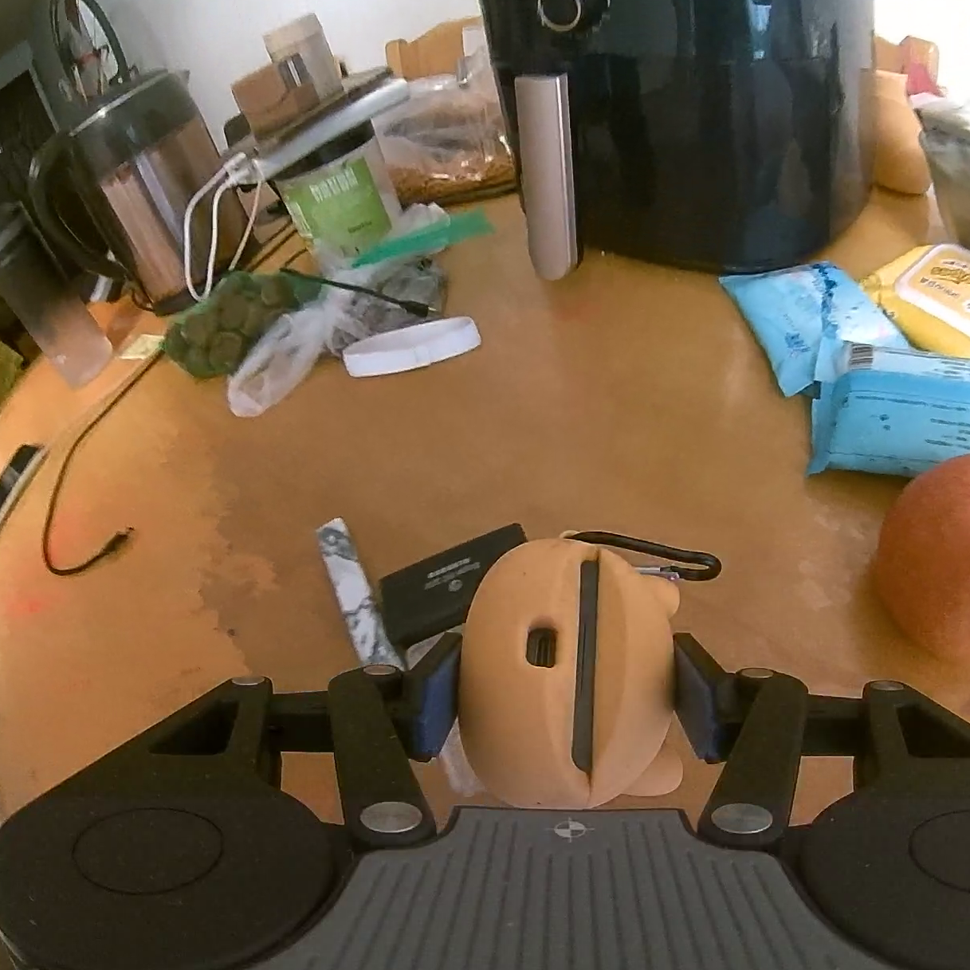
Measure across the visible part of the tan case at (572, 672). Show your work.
Actual size ≈ 4.4 cm
Endpoints: (460, 674), (674, 672)
Size in the image = √((674 − 460)² + (674 − 672)²) = 214 px
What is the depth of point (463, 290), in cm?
41.2
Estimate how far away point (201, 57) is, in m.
1.030
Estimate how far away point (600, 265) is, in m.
0.402
